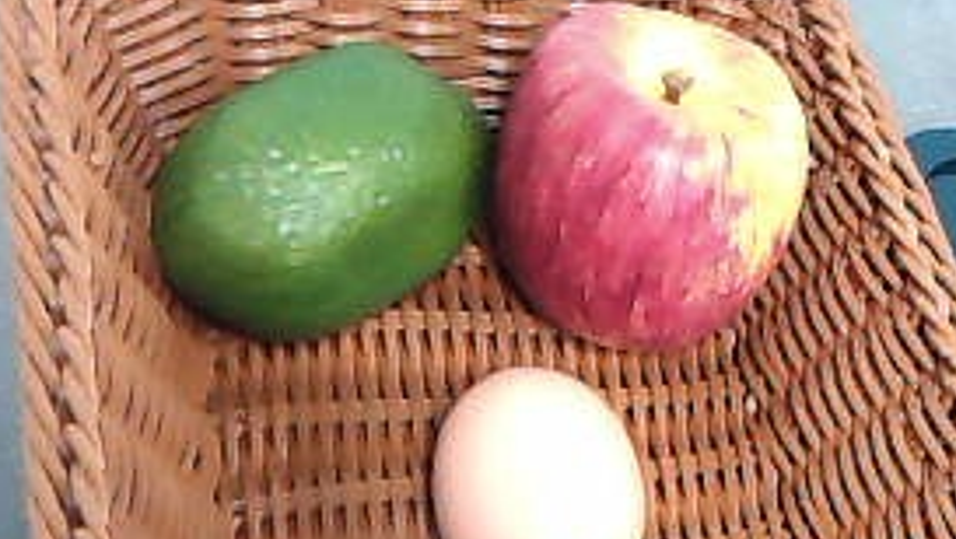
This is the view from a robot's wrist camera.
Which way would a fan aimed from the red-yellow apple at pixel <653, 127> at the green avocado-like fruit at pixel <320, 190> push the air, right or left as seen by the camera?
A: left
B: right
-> A
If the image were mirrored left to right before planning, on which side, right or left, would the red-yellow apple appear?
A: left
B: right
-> A
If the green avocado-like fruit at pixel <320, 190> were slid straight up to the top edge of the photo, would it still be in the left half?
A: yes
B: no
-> A
